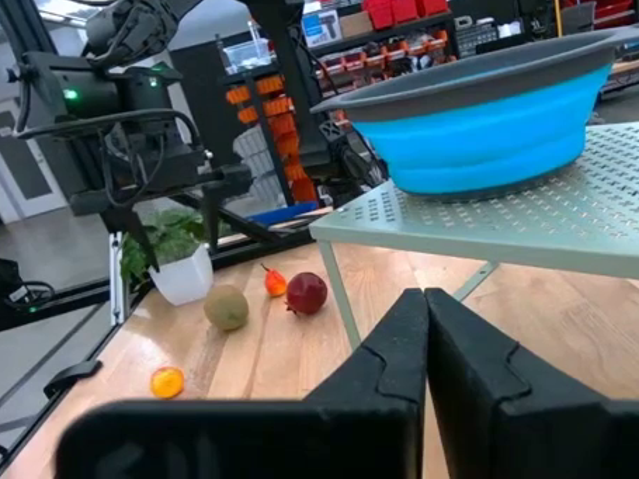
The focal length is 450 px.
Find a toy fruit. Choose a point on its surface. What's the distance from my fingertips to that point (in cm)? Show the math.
Where the fingertips would meet: pixel (421, 306), depth ≈ 10.9 cm
Toy fruit: pixel (308, 290), depth ≈ 52.4 cm
Ahead = object depth − fingertip depth = 52.4 − 10.9 = 41.5 cm
Right of the fingertips ≈ -9.0 cm
Down from the fingertips ≈ 5.2 cm
Straight-line distance = √(ahead² + right² + down²) = √(41.5² + (-9.0)² + 5.2²) = 42.8 cm
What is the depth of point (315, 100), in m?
0.700
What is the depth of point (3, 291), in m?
0.745
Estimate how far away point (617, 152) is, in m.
0.320
